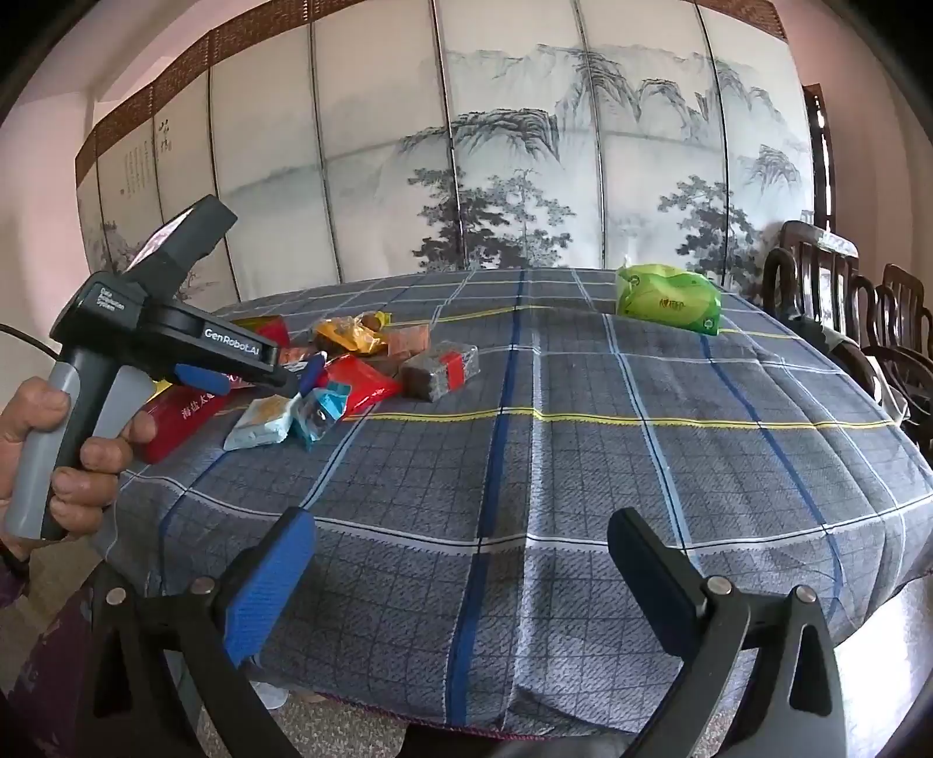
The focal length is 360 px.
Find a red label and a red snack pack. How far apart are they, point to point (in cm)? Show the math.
Red label: pixel (452, 359), depth ≈ 29.2 cm
Red snack pack: pixel (371, 385), depth ≈ 29.6 cm
Offset in the image plane ≈ 7.2 cm
Depth offset = 29.6 - 29.2 = 0.4 cm
Total distance = sqrt(offset in the image plane^2 + depth offset^2) = sqrt(7.2^2 + 0.4^2) = 7.2 cm
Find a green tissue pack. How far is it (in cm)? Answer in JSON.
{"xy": [659, 293], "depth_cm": 37.0}
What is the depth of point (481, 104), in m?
0.848
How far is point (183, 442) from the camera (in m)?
0.265
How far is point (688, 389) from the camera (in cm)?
26.1
